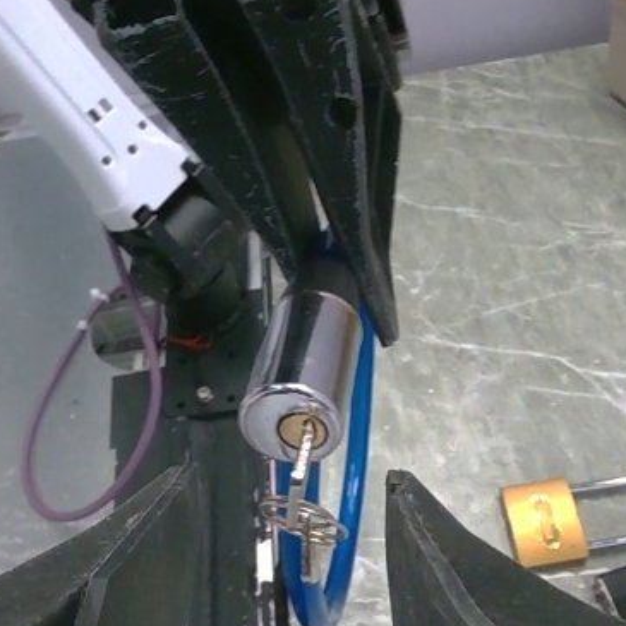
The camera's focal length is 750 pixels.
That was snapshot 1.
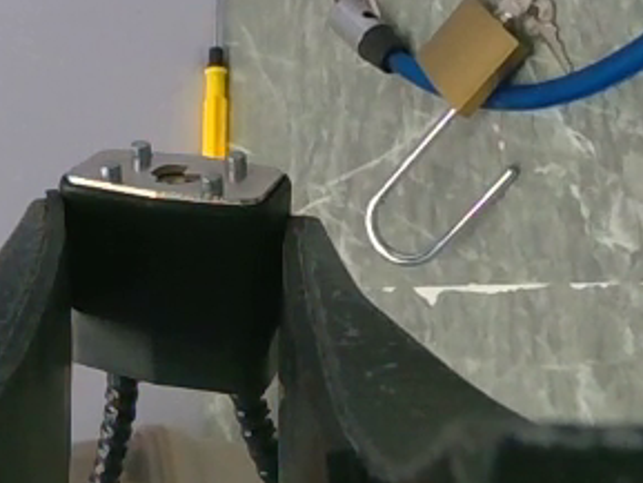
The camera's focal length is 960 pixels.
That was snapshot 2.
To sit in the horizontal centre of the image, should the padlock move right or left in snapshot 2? Left
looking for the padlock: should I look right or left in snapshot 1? Right
